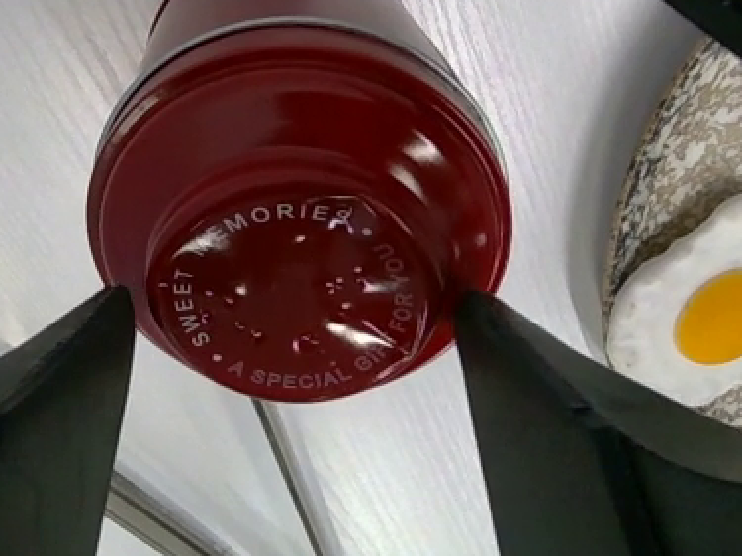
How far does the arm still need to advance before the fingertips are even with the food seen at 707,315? 6.5 centimeters
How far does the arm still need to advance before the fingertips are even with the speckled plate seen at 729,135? 10.2 centimeters
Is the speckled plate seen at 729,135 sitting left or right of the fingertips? right
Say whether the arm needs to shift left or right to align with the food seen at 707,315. right
